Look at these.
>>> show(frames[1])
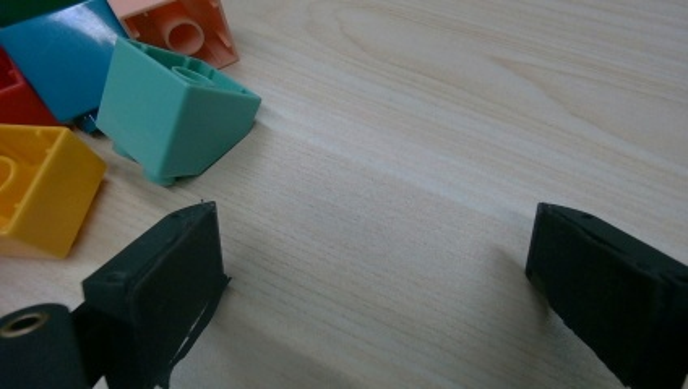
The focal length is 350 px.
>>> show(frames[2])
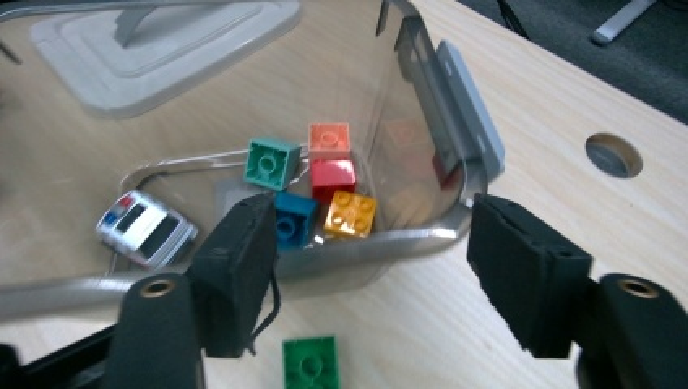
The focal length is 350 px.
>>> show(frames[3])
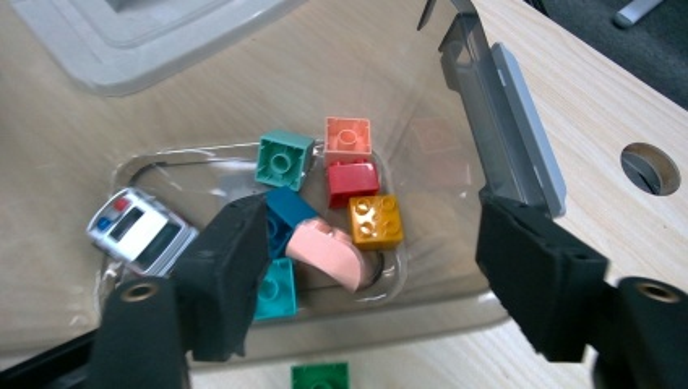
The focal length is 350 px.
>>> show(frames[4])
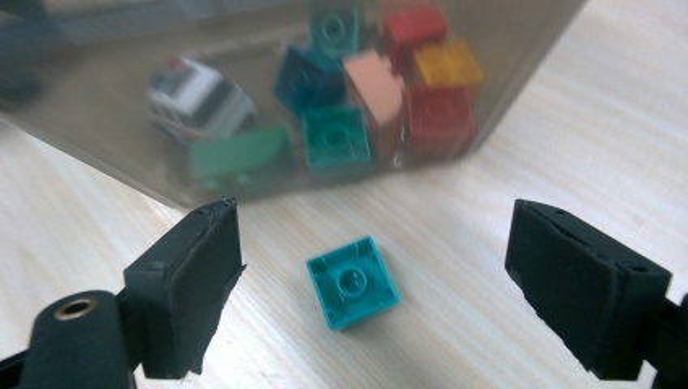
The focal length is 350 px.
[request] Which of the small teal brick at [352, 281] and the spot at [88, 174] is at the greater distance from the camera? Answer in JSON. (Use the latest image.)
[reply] {"answer": "spot at [88, 174]"}
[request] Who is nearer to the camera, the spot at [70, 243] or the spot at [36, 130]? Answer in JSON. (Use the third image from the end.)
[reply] {"answer": "spot at [70, 243]"}
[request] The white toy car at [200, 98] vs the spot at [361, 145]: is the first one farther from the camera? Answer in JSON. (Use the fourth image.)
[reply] {"answer": false}
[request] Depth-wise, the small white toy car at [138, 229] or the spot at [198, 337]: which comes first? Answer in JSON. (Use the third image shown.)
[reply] {"answer": "spot at [198, 337]"}
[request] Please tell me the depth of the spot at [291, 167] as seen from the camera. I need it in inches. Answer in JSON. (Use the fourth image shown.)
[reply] {"answer_in": 6.5}
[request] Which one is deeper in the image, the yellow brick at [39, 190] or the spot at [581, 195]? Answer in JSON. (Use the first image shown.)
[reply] {"answer": "spot at [581, 195]"}
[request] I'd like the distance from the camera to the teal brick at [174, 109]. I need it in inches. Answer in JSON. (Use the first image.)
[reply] {"answer_in": 3.7}
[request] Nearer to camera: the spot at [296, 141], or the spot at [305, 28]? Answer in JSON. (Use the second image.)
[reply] {"answer": "spot at [296, 141]"}
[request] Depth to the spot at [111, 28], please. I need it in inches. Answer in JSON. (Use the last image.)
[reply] {"answer_in": 3.0}
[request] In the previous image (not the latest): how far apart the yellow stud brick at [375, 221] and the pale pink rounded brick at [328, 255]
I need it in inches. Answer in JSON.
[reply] {"answer_in": 1.7}
